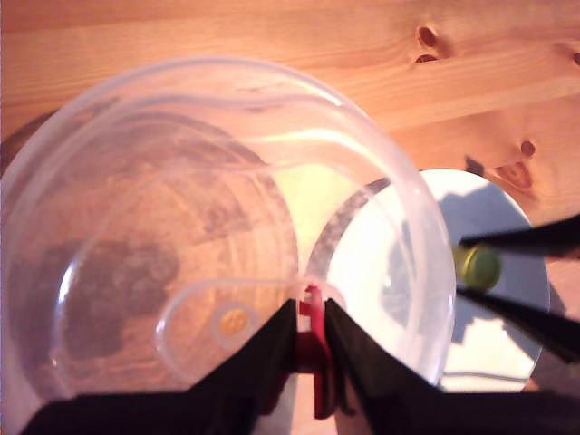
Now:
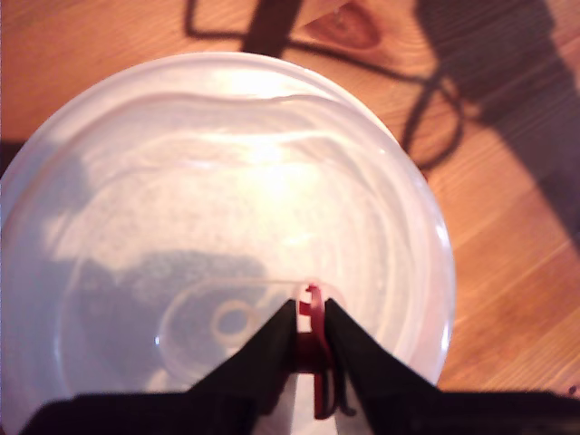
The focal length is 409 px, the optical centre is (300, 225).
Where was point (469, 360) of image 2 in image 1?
hidden
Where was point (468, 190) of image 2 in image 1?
[562, 288]
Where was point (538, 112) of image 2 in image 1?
out of view
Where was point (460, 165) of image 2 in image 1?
[560, 270]
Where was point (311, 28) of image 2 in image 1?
[499, 170]
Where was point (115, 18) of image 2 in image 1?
[412, 141]
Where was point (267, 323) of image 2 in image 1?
on the gripper
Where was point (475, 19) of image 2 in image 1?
out of view
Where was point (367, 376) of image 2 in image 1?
on the gripper
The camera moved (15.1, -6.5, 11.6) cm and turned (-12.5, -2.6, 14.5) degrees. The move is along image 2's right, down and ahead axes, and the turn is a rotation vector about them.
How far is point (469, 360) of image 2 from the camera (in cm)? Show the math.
Match in image 1: hidden, so can't triangulate
Estimated depth ≈ 25.6 cm
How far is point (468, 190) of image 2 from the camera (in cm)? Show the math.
Match in image 1: (562, 288)
Lens distortion: small
With the camera's turn undone = (562, 288) rotated by (12.5, 2.6, -14.5) degrees = (587, 127)
Parallax in x = 587 - 468 = 119 px
Pixels from centre = 587 - 300 = 287 px
Depth = (focal length * move right - pixels from centre * move ahead) / parallax = (409 * 15.1 - 287 * 11.6) / 119 = (6175.9 - 3329.2) / 119 = 2846.7 / 119 = 23.9 cm
